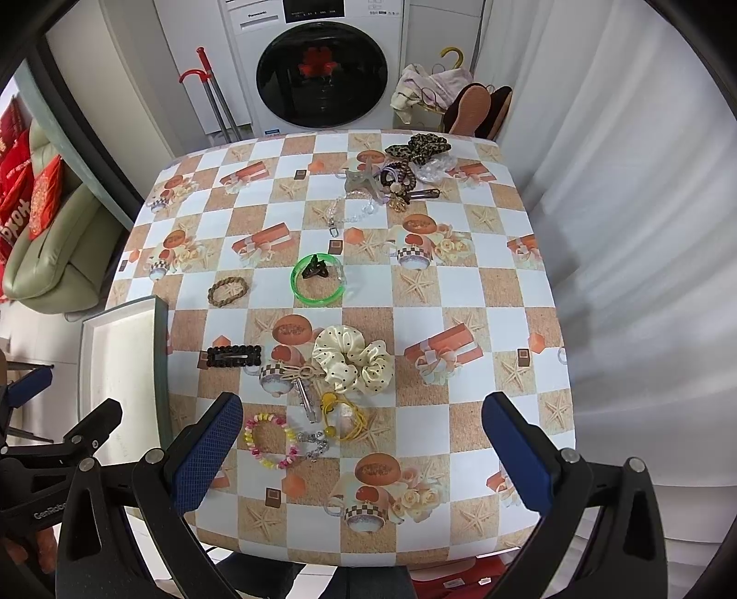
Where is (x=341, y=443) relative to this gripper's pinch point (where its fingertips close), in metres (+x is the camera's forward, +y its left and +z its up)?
(0.182, 0.024, -0.116)

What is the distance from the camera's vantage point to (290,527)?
266 millimetres

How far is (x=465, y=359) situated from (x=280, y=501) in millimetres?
294

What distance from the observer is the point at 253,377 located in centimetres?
33.9

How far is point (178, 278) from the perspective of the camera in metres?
0.39

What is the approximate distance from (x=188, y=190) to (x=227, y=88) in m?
0.72

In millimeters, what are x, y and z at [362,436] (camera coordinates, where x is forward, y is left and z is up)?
(314, -2, -144)

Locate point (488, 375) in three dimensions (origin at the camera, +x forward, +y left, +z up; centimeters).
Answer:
(33.6, -16.6, -7.9)

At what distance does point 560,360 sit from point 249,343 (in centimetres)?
44.1

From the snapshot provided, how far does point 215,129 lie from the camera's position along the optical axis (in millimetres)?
945

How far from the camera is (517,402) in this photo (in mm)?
320

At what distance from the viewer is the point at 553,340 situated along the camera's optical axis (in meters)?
0.35

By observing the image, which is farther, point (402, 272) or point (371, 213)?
point (371, 213)

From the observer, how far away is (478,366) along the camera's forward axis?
0.34 metres

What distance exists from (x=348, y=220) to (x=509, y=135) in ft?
2.07

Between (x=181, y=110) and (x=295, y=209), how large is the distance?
35.94 inches

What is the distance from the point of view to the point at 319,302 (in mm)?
364

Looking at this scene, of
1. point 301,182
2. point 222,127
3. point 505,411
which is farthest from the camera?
point 222,127

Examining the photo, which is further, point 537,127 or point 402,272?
point 537,127

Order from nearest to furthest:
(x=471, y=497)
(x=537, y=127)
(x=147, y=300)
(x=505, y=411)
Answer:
(x=505, y=411) < (x=471, y=497) < (x=147, y=300) < (x=537, y=127)

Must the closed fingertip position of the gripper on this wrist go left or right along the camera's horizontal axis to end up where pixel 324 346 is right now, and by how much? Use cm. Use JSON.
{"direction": "left", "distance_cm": 4.4}

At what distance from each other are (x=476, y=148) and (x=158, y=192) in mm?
699

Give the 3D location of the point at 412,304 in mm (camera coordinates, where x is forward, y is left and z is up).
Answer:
(372, -68, 13)

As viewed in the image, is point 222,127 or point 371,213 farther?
point 222,127

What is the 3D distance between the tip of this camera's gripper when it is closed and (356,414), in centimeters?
20.3

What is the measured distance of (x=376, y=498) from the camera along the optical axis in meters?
0.28

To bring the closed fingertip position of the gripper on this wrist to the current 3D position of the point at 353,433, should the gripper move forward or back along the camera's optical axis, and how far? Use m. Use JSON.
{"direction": "forward", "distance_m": 0.185}
